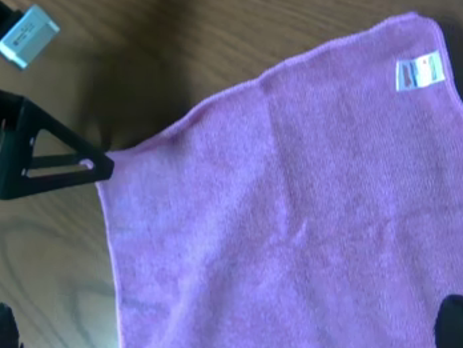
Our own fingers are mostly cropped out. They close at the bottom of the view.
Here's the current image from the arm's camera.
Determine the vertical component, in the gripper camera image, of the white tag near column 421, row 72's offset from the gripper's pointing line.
9 mm up.
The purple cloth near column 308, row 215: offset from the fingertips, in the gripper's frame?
67 mm right; 92 mm down; 214 mm forward.
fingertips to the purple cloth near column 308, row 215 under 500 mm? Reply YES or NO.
YES.
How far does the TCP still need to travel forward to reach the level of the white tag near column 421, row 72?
248 mm.
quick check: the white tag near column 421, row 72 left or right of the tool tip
Right.
